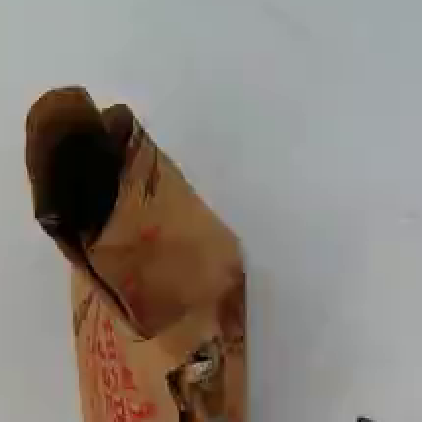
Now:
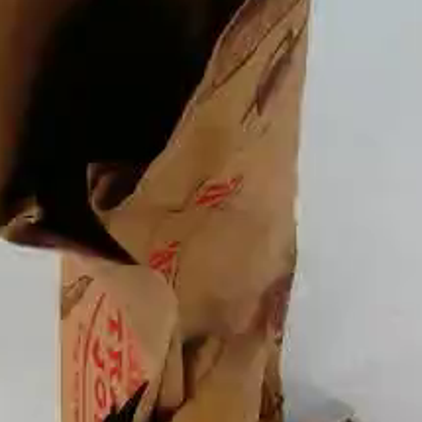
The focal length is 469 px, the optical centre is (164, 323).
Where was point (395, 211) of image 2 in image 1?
out of view
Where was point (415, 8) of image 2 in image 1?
out of view
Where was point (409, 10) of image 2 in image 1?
out of view
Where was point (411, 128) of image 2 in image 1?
out of view
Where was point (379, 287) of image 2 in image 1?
out of view
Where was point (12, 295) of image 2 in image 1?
out of view
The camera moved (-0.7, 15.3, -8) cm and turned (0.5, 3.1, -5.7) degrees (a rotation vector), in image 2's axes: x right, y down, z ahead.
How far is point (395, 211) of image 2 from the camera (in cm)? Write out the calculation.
Same point in image 1: out of view, so can't triangulate
Depth: about 65.3 cm
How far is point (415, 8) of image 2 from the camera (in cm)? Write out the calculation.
Same point in image 1: out of view, so can't triangulate
Depth: about 61.5 cm
